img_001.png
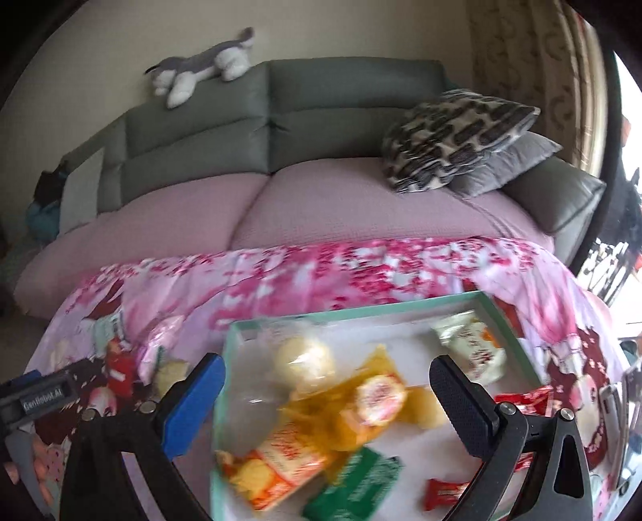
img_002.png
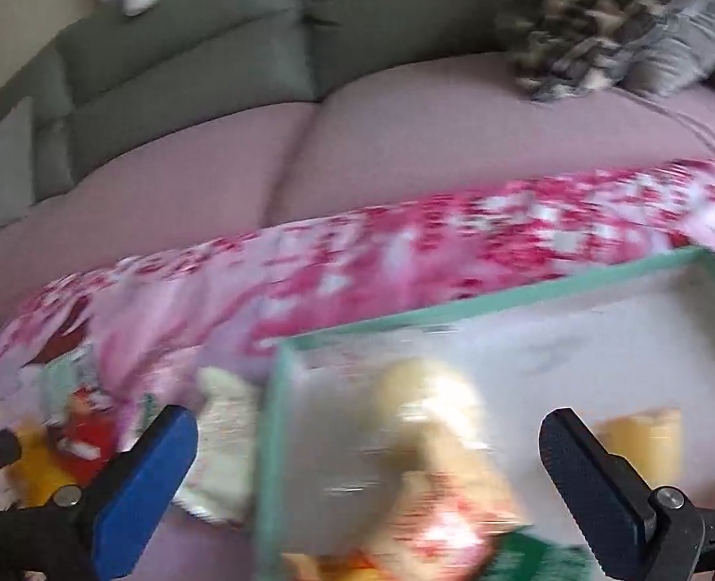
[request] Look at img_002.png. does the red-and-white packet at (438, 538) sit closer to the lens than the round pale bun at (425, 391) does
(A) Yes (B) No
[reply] A
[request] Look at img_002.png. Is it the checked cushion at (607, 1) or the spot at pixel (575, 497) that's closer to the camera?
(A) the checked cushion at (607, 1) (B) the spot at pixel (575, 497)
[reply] B
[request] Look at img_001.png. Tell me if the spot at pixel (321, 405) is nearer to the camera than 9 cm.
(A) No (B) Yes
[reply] A
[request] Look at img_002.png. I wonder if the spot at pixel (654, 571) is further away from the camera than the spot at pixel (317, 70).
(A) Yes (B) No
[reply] B
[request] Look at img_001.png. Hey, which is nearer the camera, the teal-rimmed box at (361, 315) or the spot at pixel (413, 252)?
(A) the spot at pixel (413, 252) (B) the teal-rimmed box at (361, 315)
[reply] B
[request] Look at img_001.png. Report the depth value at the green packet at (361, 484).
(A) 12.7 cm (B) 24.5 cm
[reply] A
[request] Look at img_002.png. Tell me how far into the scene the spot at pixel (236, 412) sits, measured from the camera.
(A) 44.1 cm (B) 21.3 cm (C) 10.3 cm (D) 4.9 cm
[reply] B
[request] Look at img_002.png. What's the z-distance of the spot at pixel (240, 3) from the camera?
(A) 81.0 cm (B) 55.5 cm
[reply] A
